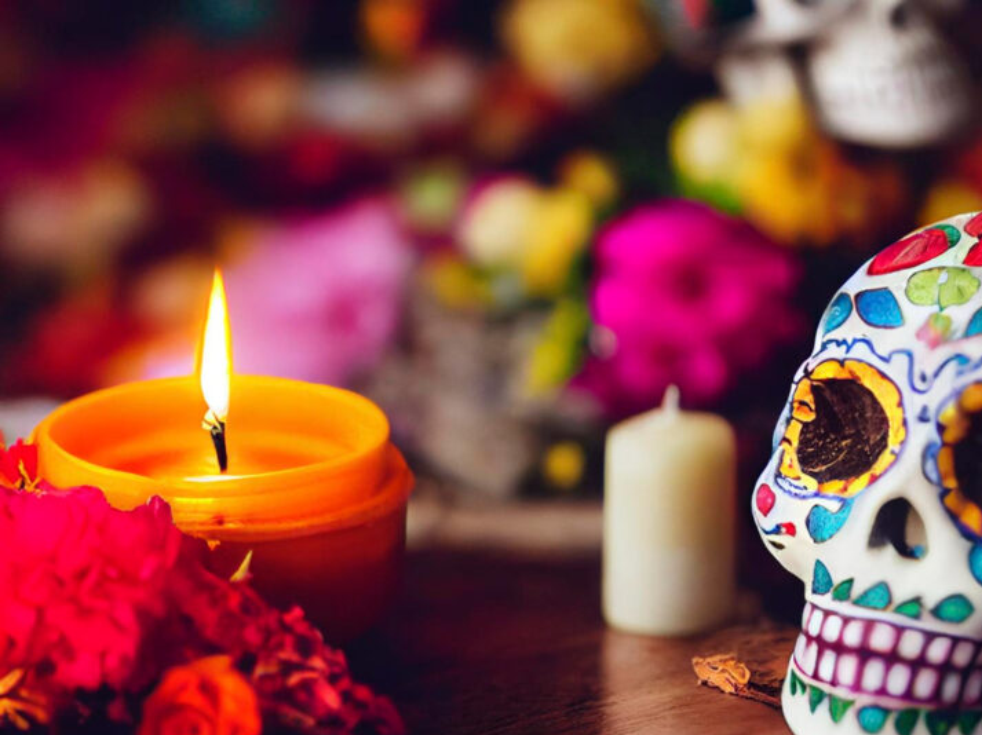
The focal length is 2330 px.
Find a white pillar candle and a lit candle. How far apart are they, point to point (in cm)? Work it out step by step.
White pillar candle: at (667, 522), depth ~ 57.2 cm
Lit candle: at (269, 481), depth ~ 50.8 cm
Gap across the image ~ 8.7 cm
Depth gap = 57.2 - 50.8 = 6.4 cm
Distance = sqrt(gap across the image**2 + depth gap**2) = sqrt(8.7**2 + 6.4**2) = 10.8 cm
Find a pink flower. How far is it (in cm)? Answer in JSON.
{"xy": [314, 297], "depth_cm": 70.5}
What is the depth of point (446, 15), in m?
0.771
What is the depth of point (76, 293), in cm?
75.7
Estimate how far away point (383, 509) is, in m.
0.527
